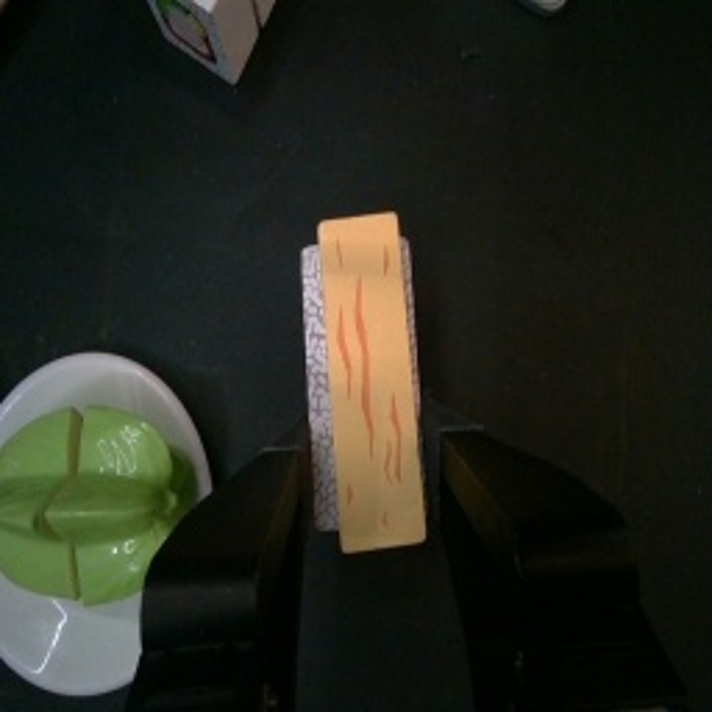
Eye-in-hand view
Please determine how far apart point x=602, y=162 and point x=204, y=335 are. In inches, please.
7.4 inches.

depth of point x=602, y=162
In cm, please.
19.7 centimeters.

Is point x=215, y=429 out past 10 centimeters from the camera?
Yes.

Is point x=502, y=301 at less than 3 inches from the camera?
No.

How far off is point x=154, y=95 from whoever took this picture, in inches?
7.9 inches.

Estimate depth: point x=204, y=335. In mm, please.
194 millimeters.

